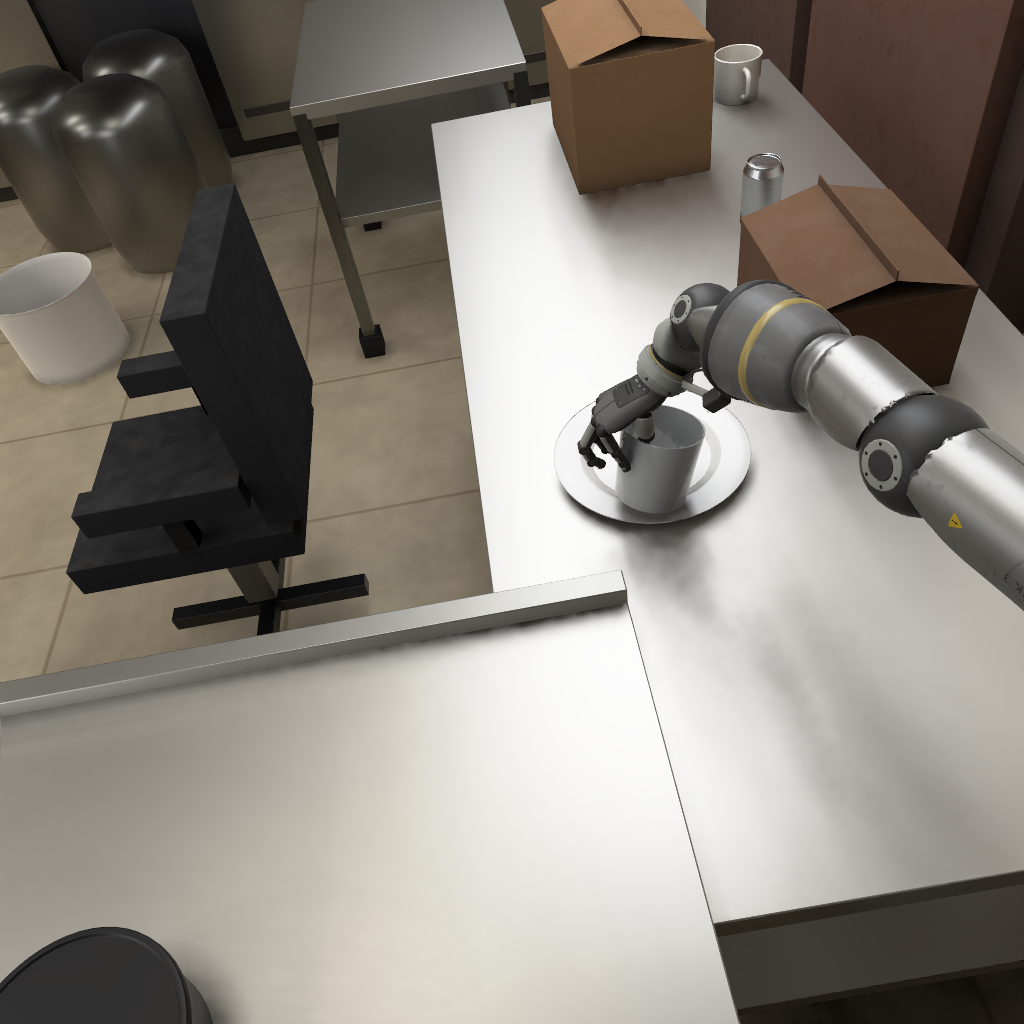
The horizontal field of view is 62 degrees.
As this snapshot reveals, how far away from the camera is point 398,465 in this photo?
96.64 inches

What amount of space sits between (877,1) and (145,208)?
259.1cm

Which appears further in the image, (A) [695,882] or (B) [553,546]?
(B) [553,546]

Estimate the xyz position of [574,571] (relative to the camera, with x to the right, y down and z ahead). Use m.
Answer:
(0.076, 0.073, 1.028)

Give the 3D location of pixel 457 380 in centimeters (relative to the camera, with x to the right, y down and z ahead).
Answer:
(-17.4, -41.9, 268.4)

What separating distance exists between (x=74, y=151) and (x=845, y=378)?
3.238m

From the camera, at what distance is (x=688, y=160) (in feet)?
5.321

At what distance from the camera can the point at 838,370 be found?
682 mm

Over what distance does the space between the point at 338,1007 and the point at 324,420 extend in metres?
2.114

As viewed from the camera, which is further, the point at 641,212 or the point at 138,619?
the point at 138,619

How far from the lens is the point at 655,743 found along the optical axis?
81.1cm

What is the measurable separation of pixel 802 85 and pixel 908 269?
5.121 ft

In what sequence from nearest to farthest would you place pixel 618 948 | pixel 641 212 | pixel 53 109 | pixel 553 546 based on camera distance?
pixel 618 948 < pixel 553 546 < pixel 641 212 < pixel 53 109

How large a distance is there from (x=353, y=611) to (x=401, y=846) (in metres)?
1.372

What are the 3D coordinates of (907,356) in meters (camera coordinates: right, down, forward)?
(0.521, -0.205, 1.110)

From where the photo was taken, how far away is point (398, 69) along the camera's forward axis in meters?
2.316

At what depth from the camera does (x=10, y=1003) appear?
25.85 inches

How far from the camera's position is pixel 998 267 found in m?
1.608

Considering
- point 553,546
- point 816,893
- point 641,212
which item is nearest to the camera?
point 816,893

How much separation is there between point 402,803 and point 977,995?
117.7 centimetres

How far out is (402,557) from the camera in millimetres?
2214

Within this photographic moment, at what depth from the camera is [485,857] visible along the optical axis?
76.0cm
